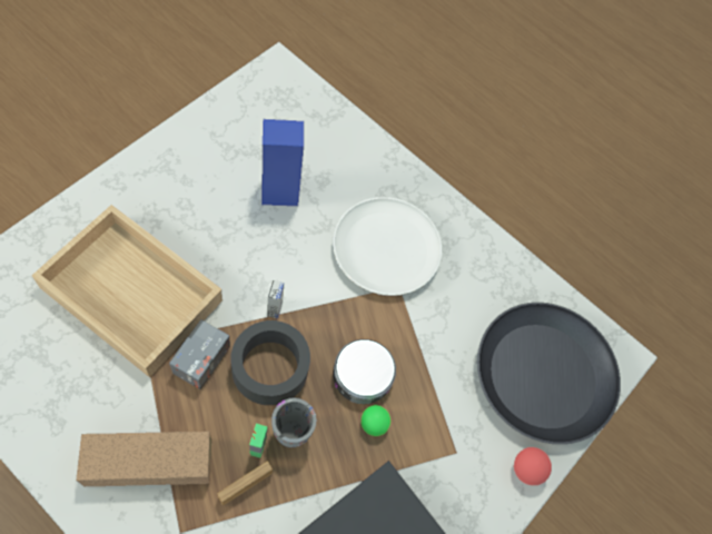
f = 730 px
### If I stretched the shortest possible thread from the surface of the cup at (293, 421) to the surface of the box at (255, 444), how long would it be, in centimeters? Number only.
0.6

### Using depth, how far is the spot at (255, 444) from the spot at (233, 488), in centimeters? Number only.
6.2

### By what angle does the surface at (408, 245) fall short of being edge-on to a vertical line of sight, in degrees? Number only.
90

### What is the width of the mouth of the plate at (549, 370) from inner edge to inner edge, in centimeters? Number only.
20.4

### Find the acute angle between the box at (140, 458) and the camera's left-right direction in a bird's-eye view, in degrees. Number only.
3

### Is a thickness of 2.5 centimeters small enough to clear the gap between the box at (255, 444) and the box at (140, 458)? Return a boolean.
True

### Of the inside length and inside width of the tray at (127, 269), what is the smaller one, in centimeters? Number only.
13.1

